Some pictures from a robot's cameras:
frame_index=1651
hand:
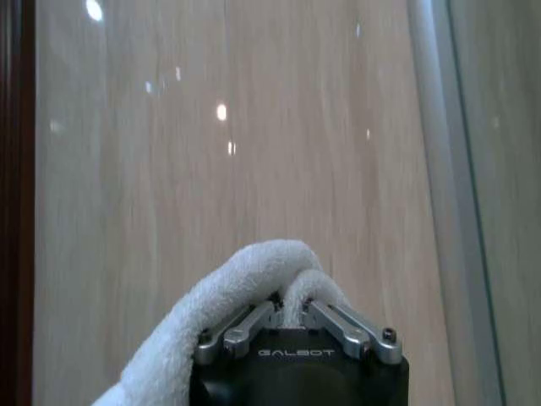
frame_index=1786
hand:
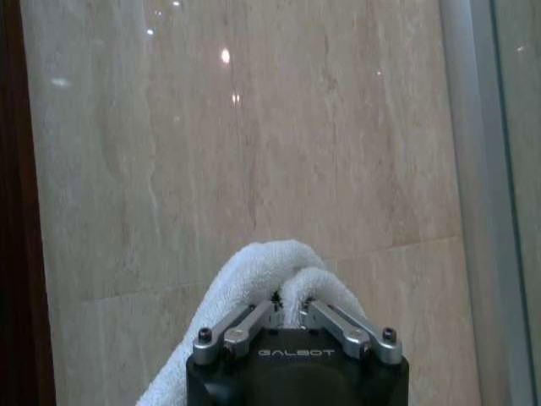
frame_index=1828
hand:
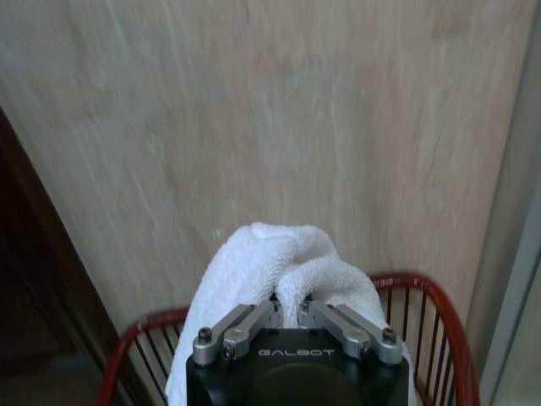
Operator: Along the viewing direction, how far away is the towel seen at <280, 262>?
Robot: about 0.169 meters
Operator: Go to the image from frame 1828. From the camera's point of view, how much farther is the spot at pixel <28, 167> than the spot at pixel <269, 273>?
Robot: about 0.119 meters
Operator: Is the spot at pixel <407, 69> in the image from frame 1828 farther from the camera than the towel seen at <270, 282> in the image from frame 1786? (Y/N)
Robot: Y
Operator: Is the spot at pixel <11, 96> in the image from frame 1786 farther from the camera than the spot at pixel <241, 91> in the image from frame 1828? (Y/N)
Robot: Y
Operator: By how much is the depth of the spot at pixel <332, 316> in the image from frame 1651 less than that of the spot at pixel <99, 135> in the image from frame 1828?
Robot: 0.132 meters
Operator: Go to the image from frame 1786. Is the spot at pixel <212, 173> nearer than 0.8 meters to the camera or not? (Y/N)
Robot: Y
